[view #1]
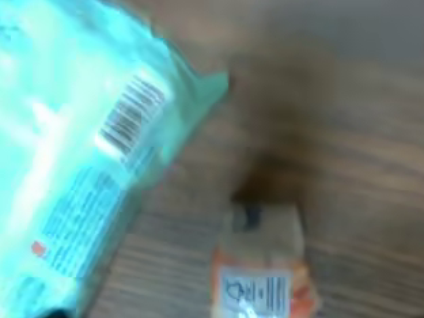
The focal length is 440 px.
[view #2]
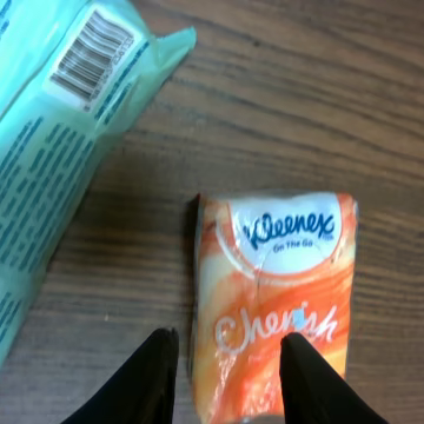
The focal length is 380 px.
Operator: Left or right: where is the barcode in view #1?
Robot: left
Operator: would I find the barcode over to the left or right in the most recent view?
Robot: left
